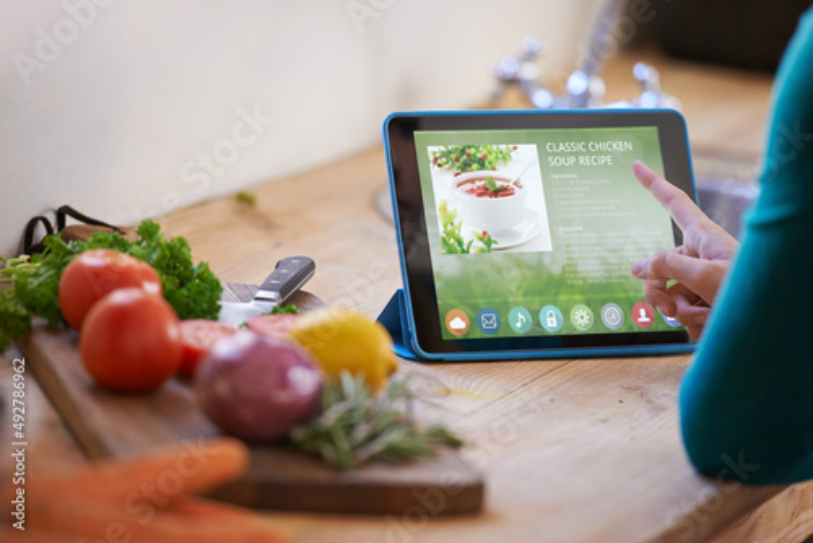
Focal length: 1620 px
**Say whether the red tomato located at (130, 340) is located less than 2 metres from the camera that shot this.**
Yep.

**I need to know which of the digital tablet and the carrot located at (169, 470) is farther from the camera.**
The digital tablet.

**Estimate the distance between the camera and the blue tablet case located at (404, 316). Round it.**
1.26 metres.

